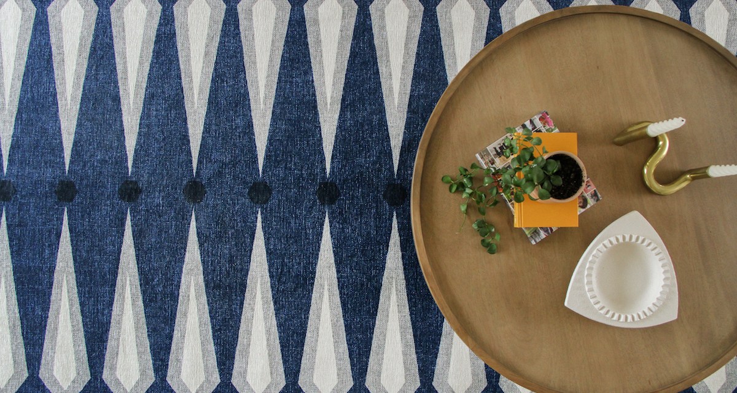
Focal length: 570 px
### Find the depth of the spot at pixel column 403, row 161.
Looks like 1.78 meters.

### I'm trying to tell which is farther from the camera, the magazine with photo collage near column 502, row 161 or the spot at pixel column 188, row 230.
It's the spot at pixel column 188, row 230.

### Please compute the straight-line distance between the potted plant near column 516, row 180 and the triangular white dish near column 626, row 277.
That's roughly 0.38 meters.

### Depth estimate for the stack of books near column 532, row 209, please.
Maybe 1.26 meters.

